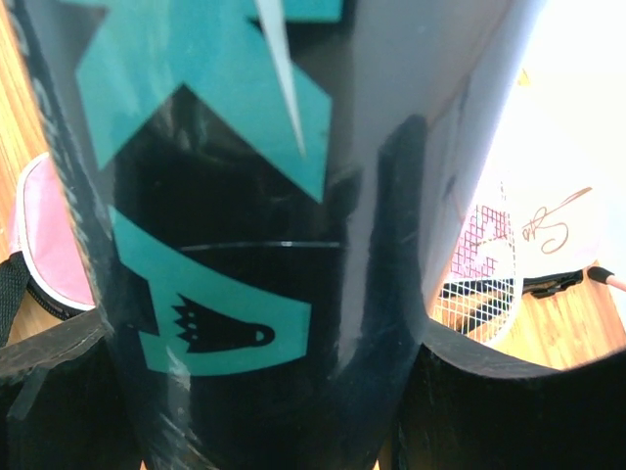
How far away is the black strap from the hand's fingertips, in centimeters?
14.5cm
